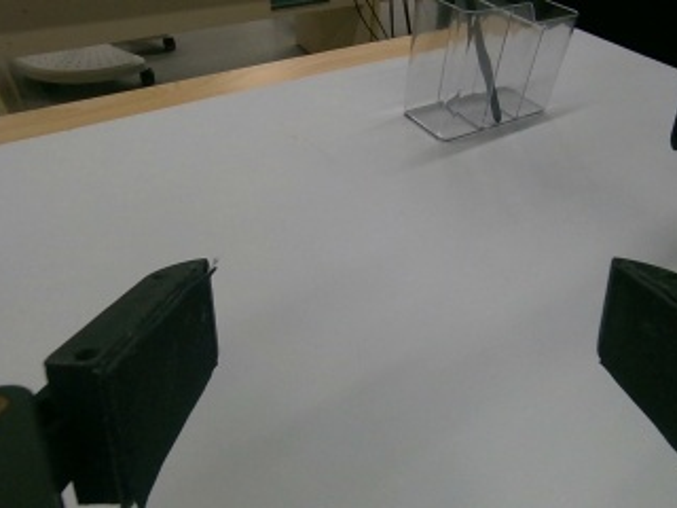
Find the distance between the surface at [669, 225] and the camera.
Somewhere near 303 mm.
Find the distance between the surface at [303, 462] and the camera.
Somewhere near 191 mm.
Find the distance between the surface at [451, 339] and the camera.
Somewhere near 235 mm.
